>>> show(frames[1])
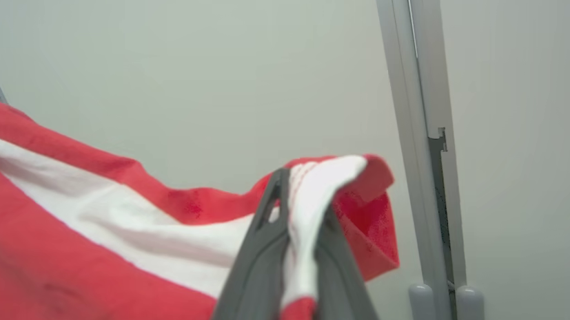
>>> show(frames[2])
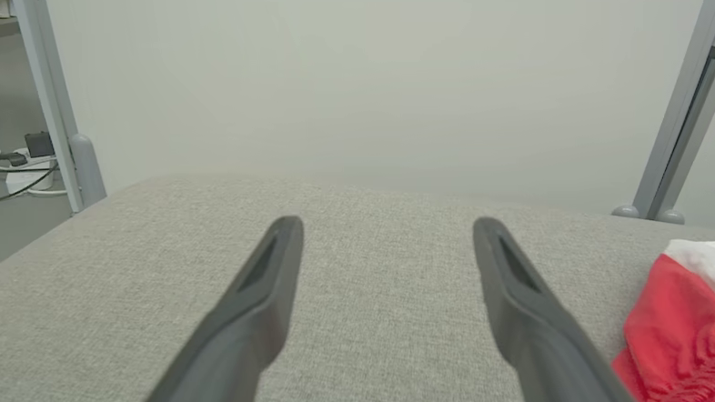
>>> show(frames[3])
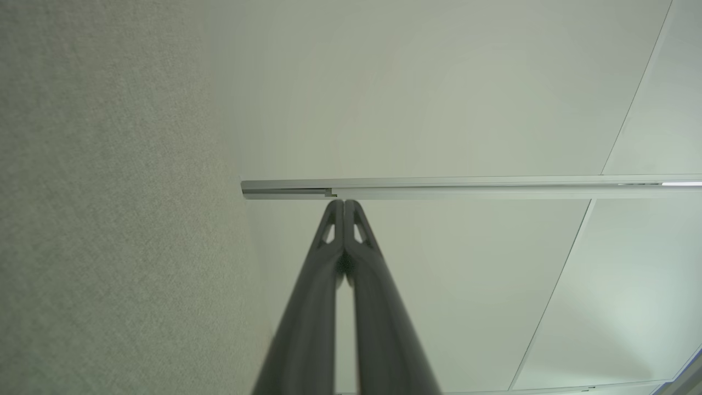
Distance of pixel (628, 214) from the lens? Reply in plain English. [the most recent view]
It's 75.3 centimeters away.
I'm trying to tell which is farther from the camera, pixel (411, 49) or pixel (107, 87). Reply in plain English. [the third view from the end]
Pixel (107, 87) sits farther back.
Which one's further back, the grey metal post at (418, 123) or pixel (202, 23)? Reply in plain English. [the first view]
Pixel (202, 23), it's more distant.
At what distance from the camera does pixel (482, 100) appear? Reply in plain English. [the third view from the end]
That's 42.1 centimeters.
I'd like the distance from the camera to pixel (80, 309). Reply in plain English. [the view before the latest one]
29.0 centimeters, roughly.
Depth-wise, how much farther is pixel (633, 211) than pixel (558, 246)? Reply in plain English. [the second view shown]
Just about 33.4 centimeters.
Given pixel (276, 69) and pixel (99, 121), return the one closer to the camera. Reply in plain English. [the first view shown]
Pixel (276, 69) is closer to the camera.
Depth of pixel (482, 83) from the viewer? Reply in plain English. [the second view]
The camera is 65.2 centimeters from pixel (482, 83).
